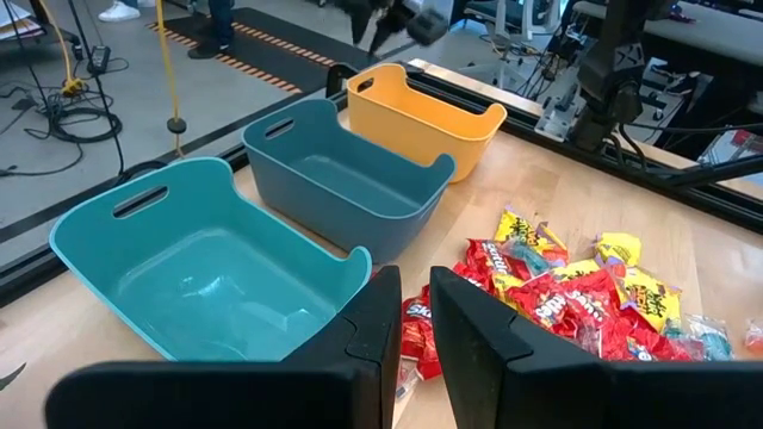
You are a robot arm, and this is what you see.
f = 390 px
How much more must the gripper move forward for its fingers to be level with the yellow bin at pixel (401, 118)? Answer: About 39.5 centimeters.
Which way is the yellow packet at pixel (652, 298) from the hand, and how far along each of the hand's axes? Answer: 27.2 centimeters to the right, 16.2 centimeters down and 25.5 centimeters forward, gripper frame.
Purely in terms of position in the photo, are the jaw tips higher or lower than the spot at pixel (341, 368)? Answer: The jaw tips are higher in the photo.
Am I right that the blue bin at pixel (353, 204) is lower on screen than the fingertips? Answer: No.
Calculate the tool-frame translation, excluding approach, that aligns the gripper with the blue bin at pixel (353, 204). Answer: Aligning the claw with the blue bin at pixel (353, 204) in the gripper's own frame takes 3.8 centimeters to the left and 4.6 centimeters down.
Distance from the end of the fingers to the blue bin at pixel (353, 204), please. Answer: It's 22.7 centimeters.
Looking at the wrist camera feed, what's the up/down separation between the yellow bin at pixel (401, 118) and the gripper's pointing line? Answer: Just 0.8 centimeters up.
